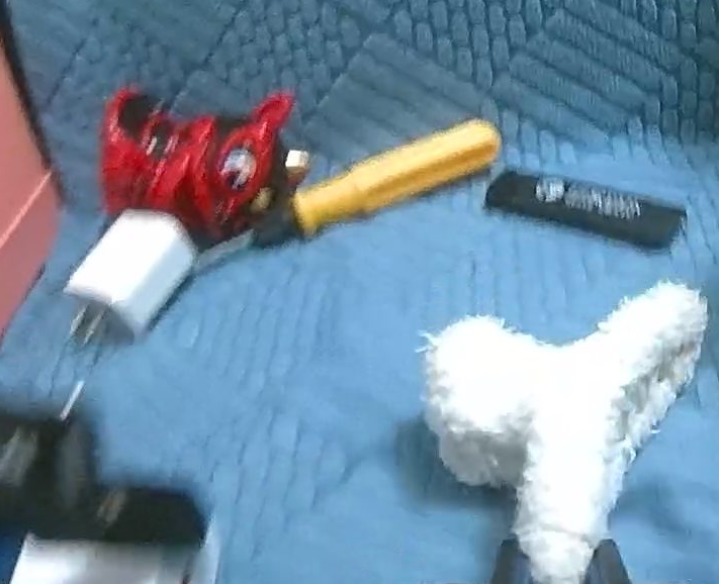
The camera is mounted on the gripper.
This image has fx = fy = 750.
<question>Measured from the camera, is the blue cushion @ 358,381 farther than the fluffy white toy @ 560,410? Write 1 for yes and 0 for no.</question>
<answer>1</answer>
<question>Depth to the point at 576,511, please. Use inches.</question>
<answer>5.0 in</answer>
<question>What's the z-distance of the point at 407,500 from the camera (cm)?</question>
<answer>20.7 cm</answer>
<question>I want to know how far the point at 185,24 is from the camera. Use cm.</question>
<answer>33.6 cm</answer>
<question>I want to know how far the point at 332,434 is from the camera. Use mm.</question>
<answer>234 mm</answer>
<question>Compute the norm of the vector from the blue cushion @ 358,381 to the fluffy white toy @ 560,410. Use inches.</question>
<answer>4.4 in</answer>
